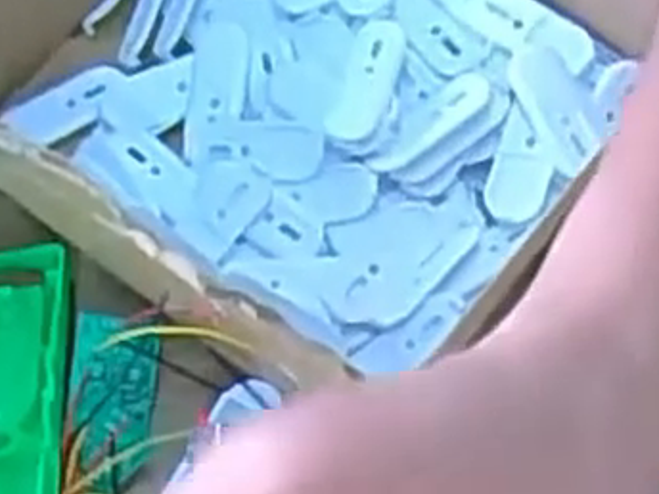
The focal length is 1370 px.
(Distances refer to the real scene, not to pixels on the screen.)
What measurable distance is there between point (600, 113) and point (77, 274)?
0.18 metres

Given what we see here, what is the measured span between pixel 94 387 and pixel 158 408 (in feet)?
0.07

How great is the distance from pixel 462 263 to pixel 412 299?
22 mm

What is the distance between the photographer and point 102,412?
0.43 m

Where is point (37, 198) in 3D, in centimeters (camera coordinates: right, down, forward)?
(-9.0, -1.5, 43.7)

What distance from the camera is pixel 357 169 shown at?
457mm

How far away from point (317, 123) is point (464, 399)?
253 millimetres

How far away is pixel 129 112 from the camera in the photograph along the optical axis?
19.25 inches

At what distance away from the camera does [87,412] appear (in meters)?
0.43

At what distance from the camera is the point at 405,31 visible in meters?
0.48

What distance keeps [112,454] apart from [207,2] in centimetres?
17.2

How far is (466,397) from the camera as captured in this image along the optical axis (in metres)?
0.22

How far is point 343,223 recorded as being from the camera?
1.486ft

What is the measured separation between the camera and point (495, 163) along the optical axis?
0.46 metres

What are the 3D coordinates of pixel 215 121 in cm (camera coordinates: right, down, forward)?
(-3.9, -4.3, 47.9)

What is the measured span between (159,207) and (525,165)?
0.402 feet

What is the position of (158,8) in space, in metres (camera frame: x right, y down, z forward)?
(-0.060, -0.084, 0.499)

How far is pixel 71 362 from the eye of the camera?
0.44 meters
